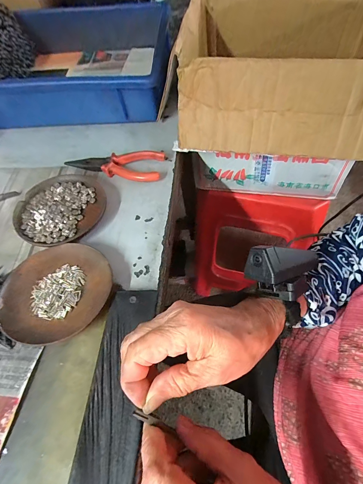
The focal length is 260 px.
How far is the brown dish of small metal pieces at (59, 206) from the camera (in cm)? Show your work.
Endpoints: (14, 209), (105, 209)
Real span ≈ 12.0 cm
Apparent span = 105 − 14 = 91 px
Distance = focal length × real span / apparent span = 260 × 12.0 / 91 = 34.3 cm
